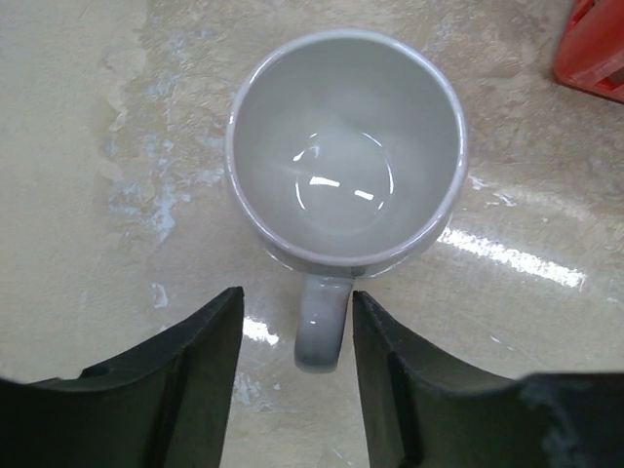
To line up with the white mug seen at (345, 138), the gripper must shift right.
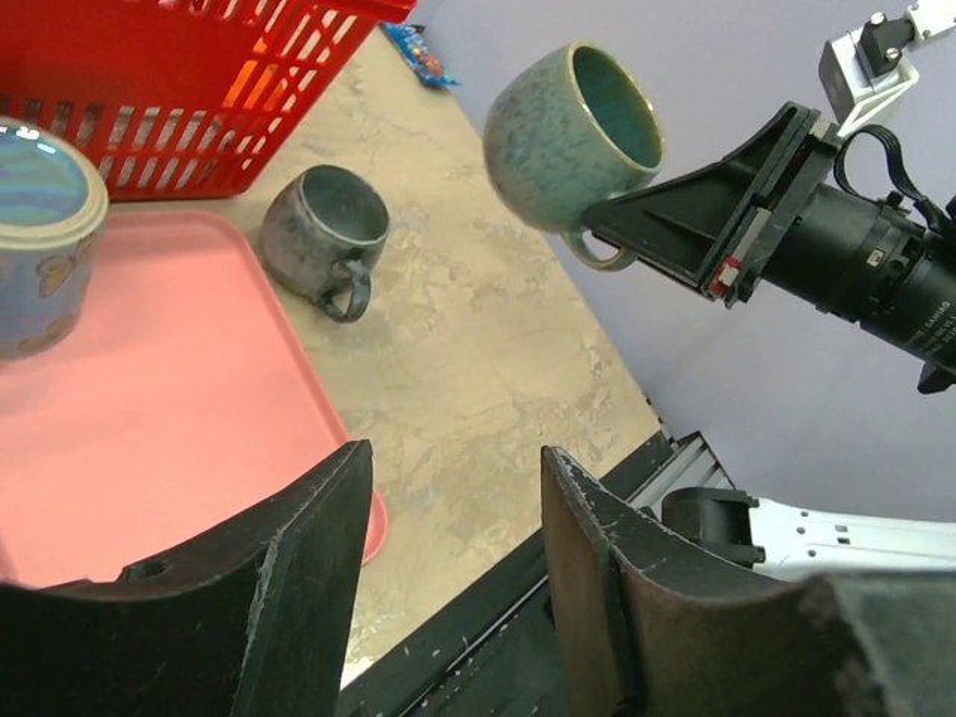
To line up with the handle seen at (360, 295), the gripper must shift left.
